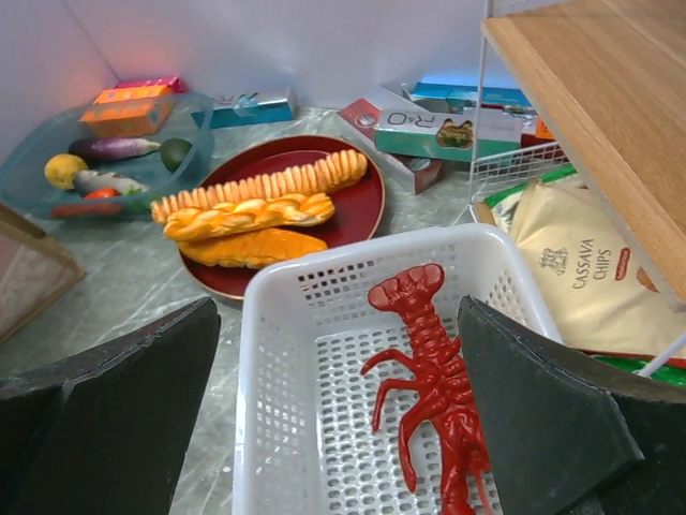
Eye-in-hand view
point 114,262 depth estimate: 25 inches
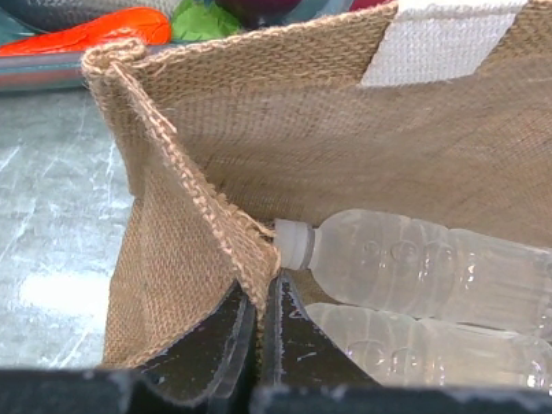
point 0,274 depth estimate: 13 inches
